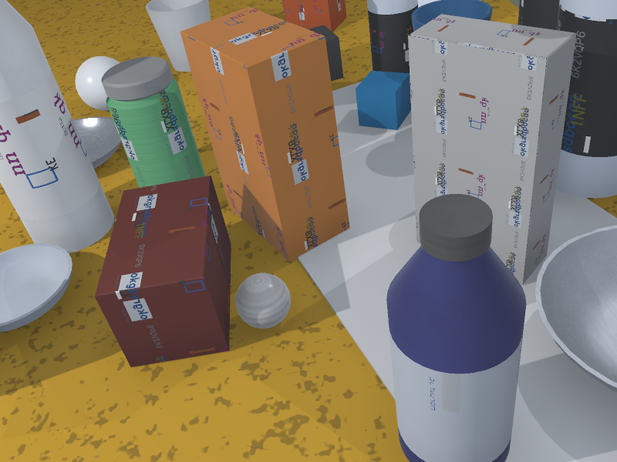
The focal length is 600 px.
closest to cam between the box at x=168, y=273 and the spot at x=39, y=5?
The box at x=168, y=273.

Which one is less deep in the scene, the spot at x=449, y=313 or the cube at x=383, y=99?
The spot at x=449, y=313.

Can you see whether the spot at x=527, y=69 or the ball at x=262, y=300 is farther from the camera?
The ball at x=262, y=300.

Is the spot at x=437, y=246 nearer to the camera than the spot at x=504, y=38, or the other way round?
The spot at x=437, y=246.

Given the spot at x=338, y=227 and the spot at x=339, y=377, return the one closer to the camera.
The spot at x=339, y=377.

